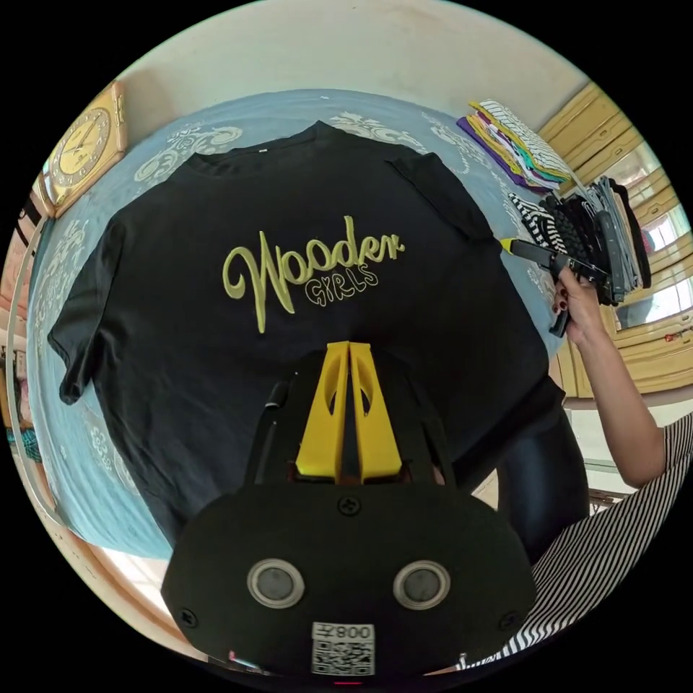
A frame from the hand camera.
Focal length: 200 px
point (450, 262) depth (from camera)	20 centimeters
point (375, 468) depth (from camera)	6 centimeters
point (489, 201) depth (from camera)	30 centimeters
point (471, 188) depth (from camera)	29 centimeters
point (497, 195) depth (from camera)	31 centimeters
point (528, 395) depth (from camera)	22 centimeters
